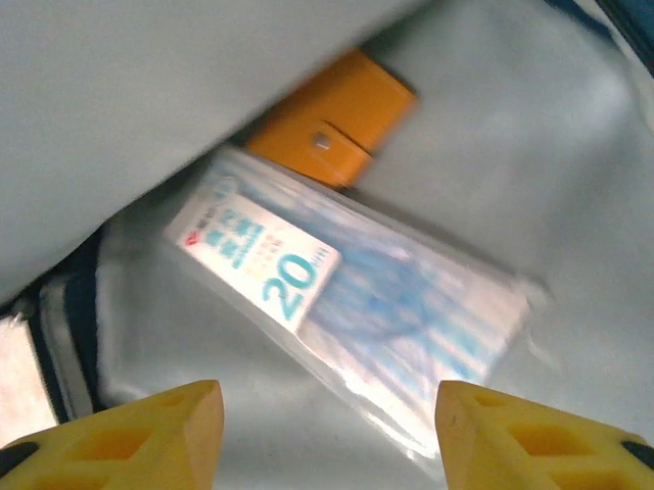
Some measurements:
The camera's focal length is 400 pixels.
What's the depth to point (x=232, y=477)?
18.0 centimeters

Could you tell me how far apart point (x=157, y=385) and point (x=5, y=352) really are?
39.4 centimeters

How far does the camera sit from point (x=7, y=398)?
44.2 centimeters

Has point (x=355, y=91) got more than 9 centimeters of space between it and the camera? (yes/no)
yes

